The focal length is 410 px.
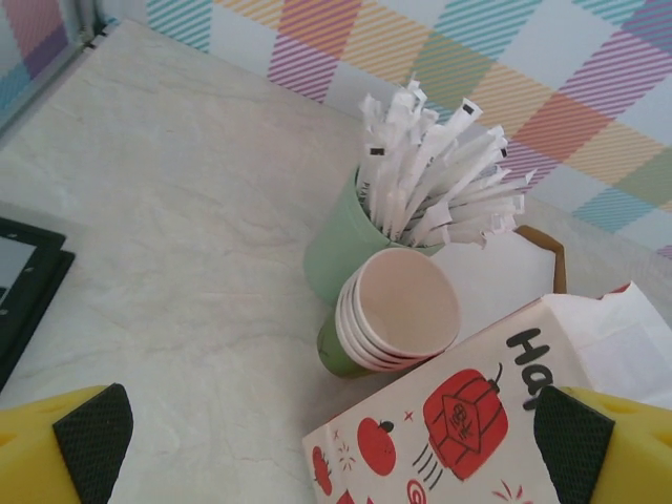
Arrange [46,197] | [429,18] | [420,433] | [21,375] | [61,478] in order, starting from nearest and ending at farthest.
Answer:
1. [61,478]
2. [420,433]
3. [21,375]
4. [46,197]
5. [429,18]

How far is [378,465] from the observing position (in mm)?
273

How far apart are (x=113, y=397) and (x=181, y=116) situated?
49.7cm

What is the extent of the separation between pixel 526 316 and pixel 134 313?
1.142 ft

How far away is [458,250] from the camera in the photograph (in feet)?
1.660

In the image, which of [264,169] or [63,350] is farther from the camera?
[264,169]

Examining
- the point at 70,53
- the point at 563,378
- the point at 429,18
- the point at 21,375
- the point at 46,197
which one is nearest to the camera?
the point at 563,378

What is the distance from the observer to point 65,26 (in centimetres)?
55.3

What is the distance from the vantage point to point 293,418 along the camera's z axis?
0.398 m

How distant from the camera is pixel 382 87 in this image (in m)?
0.563

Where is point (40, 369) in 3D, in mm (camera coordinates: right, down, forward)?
(-250, 100, 351)

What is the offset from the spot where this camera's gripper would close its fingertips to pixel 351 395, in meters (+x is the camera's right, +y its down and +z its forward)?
(0.021, 0.112, 0.333)

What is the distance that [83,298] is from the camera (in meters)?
0.387

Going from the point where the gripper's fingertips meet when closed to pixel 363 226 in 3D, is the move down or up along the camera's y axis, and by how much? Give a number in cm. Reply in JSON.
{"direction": "up", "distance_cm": 5.8}

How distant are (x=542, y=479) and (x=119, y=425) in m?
0.175

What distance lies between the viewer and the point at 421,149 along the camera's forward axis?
0.979 feet

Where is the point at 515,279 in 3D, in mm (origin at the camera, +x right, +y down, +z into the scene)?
(230, 33, 512)

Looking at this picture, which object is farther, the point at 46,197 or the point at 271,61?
the point at 271,61

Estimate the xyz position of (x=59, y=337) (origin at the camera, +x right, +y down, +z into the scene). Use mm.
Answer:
(-243, 76, 366)

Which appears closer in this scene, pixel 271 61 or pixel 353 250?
pixel 353 250

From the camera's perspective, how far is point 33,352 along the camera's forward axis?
35.5 centimetres

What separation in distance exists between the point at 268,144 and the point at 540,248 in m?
0.387

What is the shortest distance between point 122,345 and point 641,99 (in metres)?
0.641

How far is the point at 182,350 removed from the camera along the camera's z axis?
395mm

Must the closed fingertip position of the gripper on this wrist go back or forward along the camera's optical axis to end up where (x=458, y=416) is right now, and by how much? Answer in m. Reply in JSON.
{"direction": "forward", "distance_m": 0.126}

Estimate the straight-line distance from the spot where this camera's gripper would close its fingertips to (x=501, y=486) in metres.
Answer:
0.149

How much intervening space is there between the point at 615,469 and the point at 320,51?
56.2 cm
